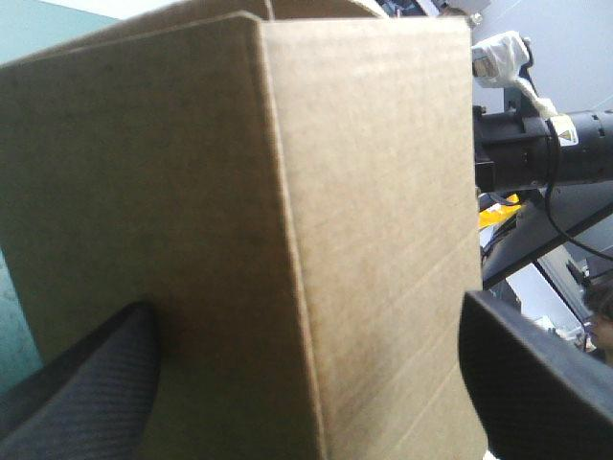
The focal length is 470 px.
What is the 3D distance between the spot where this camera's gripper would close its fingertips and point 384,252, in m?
0.028

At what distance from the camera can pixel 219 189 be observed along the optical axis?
0.095 metres

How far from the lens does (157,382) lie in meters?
0.117

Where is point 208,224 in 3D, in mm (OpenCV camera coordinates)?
(-20, 4, 100)

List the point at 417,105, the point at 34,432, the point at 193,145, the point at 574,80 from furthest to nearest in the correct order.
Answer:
the point at 574,80, the point at 417,105, the point at 193,145, the point at 34,432

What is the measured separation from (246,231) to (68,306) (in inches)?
2.96

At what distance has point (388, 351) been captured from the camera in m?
0.126

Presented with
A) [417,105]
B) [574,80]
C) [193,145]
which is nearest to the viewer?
[193,145]

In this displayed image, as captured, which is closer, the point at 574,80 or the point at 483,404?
the point at 483,404

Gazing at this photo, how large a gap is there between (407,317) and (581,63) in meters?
2.395

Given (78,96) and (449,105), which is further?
(449,105)

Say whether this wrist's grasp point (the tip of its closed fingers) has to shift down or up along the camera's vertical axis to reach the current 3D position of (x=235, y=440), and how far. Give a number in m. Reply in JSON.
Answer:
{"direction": "down", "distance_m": 0.026}

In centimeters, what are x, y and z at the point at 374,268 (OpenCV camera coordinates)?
(1.8, 1.6, 11.8)

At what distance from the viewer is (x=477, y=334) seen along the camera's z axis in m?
0.107

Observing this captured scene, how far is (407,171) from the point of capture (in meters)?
0.129

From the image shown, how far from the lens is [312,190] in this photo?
9.6 centimetres

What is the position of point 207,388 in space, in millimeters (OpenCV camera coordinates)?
(-23, 45, 117)

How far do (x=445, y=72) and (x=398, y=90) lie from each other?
0.032m

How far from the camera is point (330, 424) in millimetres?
106

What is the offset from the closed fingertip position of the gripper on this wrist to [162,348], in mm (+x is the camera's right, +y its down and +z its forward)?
(-37, 5, 2)

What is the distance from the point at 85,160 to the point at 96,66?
23 millimetres

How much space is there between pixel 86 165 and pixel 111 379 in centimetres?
5.1

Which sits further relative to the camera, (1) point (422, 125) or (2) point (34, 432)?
(1) point (422, 125)

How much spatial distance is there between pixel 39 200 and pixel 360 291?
0.292 ft

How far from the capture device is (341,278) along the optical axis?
106 mm

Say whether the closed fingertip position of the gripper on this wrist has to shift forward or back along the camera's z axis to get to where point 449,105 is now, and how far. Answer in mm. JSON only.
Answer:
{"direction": "forward", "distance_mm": 29}

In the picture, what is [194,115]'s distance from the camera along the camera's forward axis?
9.3cm
